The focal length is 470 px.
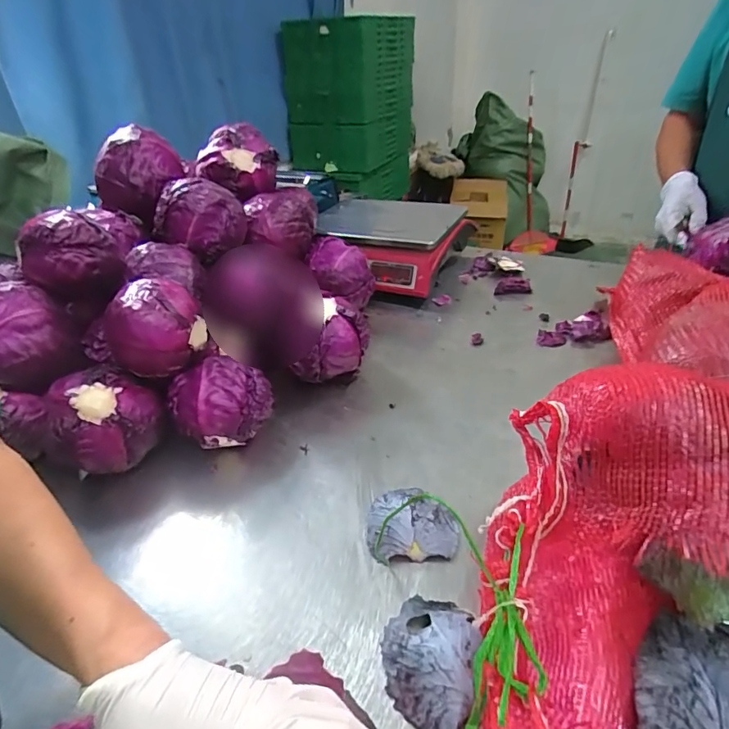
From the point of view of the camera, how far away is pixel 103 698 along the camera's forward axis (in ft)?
0.70

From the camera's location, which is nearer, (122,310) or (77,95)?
(122,310)

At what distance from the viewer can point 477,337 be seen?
2.203 feet

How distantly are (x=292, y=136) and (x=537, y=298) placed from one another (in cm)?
124.0

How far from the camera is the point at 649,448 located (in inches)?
12.99

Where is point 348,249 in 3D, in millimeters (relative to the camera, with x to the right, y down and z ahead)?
(-23, -167, 681)

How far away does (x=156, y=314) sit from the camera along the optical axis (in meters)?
0.46

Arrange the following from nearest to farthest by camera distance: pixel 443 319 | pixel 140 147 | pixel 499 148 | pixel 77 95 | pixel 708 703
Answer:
pixel 708 703 < pixel 140 147 < pixel 443 319 < pixel 77 95 < pixel 499 148

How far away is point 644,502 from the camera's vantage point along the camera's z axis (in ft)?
1.08

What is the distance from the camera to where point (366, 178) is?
1.62 metres

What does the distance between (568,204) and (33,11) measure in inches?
67.08

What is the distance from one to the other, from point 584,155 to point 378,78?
0.82m

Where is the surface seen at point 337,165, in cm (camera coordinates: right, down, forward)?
(-9.2, -68.5, 161.5)

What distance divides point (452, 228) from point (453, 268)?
13.0 cm

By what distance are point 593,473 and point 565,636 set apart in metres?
0.12

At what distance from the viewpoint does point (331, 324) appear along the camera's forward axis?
56.4cm

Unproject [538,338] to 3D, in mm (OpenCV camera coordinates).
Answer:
(242, -36, 652)

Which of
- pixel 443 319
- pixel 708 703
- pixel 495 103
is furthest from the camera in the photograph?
pixel 495 103

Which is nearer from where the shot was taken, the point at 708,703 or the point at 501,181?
the point at 708,703

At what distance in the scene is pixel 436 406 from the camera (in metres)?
0.57

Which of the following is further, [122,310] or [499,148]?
[499,148]

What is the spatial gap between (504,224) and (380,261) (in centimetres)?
137.7

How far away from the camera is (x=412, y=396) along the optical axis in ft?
1.95
